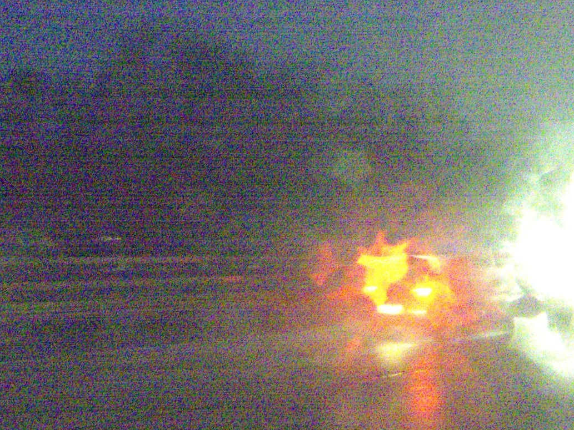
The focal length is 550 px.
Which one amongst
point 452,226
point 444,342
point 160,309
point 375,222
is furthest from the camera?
point 452,226

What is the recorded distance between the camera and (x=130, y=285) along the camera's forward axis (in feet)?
33.8

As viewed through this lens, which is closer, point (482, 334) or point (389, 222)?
point (482, 334)

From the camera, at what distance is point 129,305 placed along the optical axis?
10015 millimetres

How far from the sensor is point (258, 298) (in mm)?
11575

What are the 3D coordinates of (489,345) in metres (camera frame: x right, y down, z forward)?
(3.00, 1.87, 8.09)

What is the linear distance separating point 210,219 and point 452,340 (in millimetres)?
37759

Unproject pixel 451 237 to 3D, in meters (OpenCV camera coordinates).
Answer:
(14.19, 1.84, 47.44)

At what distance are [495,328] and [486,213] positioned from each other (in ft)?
158

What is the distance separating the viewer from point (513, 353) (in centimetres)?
737

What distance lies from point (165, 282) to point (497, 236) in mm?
48362

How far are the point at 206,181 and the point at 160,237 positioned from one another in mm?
5661

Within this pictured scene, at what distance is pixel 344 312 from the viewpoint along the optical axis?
27.4 ft

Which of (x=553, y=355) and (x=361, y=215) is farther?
(x=361, y=215)

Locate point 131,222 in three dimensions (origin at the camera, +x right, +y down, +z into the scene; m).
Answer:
(-12.21, 0.55, 42.89)

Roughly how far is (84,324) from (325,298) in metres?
4.78

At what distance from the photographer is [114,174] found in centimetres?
4576

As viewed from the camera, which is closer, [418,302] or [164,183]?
[418,302]

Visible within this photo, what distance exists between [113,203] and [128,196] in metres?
1.85

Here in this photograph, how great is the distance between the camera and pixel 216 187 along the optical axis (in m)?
41.9

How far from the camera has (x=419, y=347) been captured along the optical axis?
8043 mm

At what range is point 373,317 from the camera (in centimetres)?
816

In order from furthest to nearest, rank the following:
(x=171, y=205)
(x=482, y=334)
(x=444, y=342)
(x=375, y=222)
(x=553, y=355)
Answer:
(x=375, y=222)
(x=171, y=205)
(x=482, y=334)
(x=444, y=342)
(x=553, y=355)
